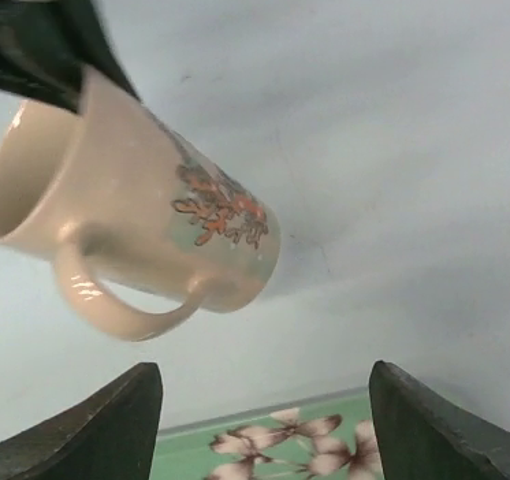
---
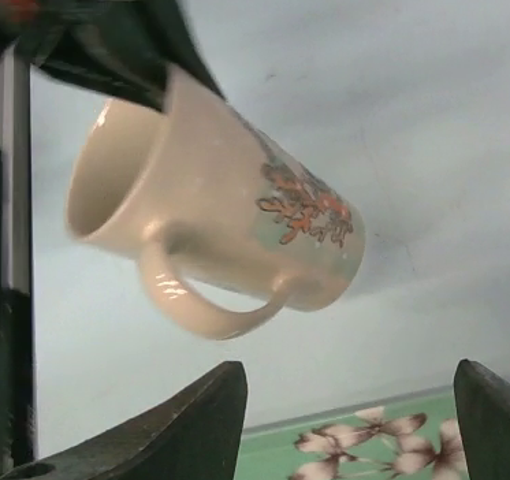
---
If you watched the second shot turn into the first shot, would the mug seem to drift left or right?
left
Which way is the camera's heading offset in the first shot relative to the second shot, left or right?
right
